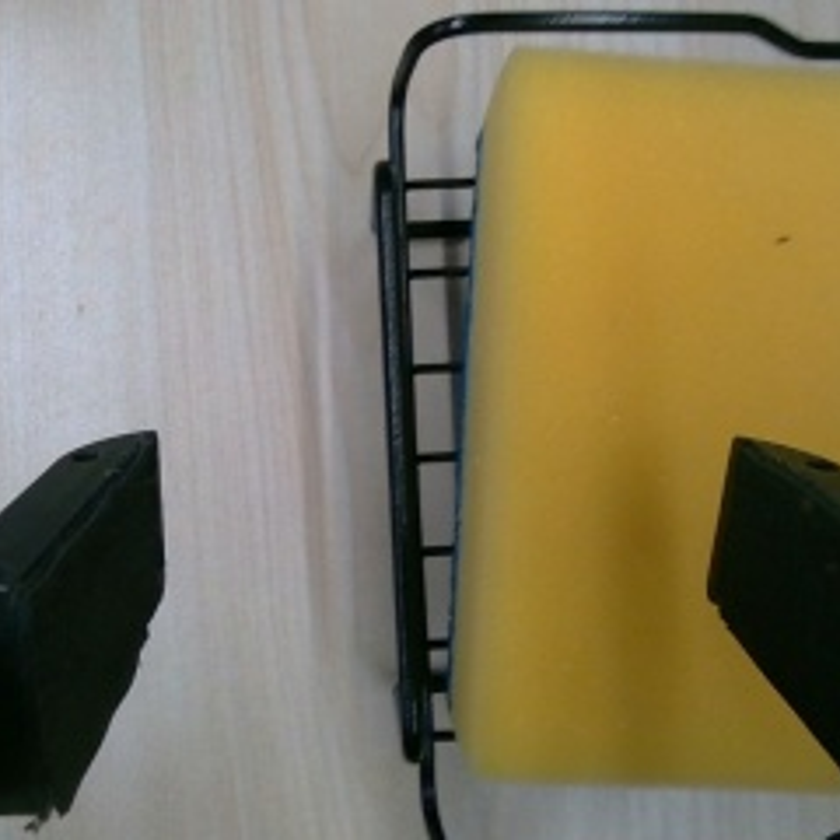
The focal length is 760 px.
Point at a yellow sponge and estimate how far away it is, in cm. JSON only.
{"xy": [715, 201], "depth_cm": 11.9}
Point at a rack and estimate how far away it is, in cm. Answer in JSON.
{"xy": [449, 236], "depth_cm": 17.9}
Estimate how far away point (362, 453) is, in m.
0.179
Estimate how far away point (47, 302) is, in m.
0.177
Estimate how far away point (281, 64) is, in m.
0.180
